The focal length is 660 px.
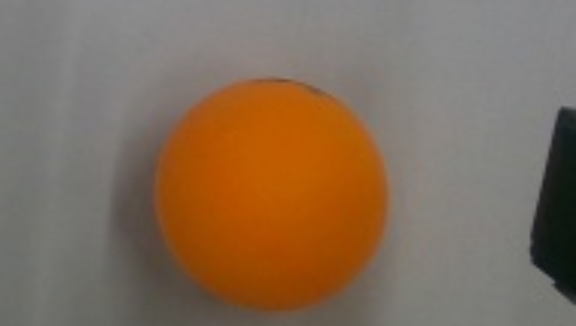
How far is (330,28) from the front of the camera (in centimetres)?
14.4

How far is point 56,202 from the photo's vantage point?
0.138 meters

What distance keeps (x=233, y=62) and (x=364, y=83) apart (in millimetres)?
28

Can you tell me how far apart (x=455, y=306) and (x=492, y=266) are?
1.1cm

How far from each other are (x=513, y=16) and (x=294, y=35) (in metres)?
0.046

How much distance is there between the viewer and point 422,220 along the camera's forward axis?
14.8 centimetres

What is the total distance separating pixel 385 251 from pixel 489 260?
2.1 cm

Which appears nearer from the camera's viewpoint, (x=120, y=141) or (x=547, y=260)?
(x=547, y=260)

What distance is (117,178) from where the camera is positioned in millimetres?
140

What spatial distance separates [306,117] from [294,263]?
0.023 meters

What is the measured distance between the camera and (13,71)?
0.446 ft

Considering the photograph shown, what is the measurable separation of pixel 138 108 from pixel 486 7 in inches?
3.02

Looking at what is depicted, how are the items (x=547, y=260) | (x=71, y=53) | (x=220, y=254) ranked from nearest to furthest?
(x=547, y=260)
(x=220, y=254)
(x=71, y=53)

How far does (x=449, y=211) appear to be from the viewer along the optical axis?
5.85 inches

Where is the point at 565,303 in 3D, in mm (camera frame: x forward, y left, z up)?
(152, -55, -28)

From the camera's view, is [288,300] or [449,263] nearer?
[288,300]

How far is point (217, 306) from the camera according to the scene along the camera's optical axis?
0.470 ft

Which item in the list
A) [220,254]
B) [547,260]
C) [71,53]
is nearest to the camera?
[547,260]

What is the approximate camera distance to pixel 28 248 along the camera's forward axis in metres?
0.138

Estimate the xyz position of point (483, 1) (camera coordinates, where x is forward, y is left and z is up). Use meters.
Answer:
(0.148, -0.040, 0.035)

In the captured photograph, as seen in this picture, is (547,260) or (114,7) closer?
(547,260)

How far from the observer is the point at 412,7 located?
0.480 feet

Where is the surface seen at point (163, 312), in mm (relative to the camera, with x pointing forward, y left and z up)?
(142, 27, -32)
